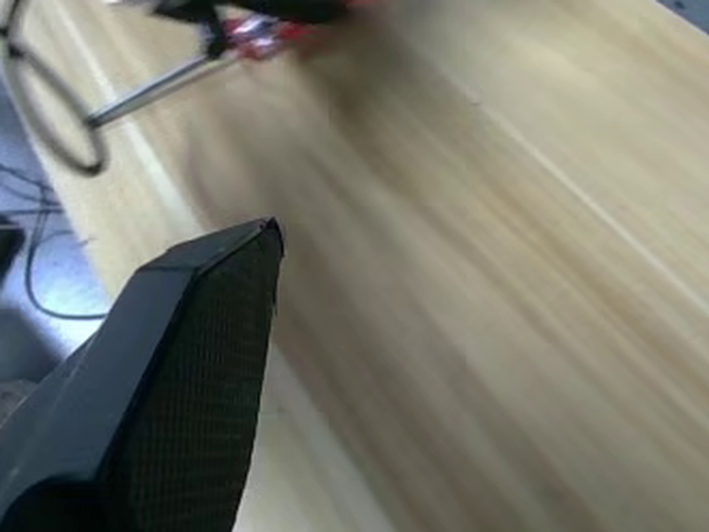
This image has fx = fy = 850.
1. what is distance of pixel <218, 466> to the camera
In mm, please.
85 millimeters
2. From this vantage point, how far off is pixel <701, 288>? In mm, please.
315 millimeters
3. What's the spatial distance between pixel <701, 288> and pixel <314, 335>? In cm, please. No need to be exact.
16 centimeters
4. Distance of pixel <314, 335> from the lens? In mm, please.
367 millimeters
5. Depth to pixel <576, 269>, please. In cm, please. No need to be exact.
34 centimeters
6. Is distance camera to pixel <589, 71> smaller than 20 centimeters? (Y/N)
N
